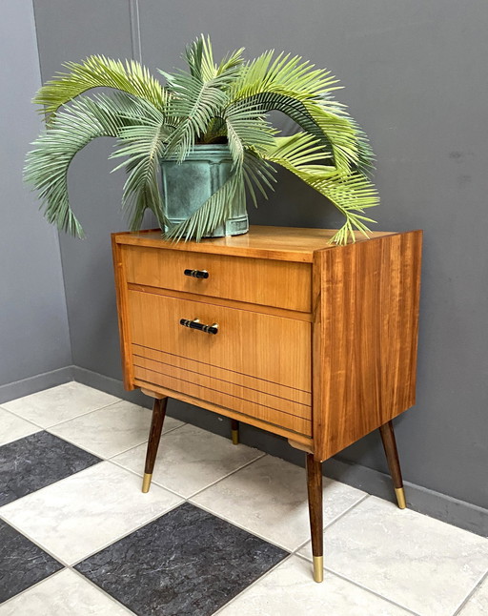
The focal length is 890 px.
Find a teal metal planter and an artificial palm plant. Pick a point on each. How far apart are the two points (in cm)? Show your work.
Teal metal planter: pixel (199, 187), depth ≈ 186.6 cm
Artificial palm plant: pixel (202, 121), depth ≈ 174.3 cm
Gap across the image ≈ 11.2 cm
Depth gap = 186.6 − 174.3 = 12.3 cm
Total distance = √(gap across the image² + depth gap²) = √(11.2² + 12.3²) = 16.6 cm
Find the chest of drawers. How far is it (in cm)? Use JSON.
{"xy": [275, 336], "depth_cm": 174.0}
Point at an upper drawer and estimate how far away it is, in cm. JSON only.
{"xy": [222, 277], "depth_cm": 180.1}
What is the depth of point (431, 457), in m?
1.988
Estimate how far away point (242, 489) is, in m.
2.133
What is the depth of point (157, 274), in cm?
193.5
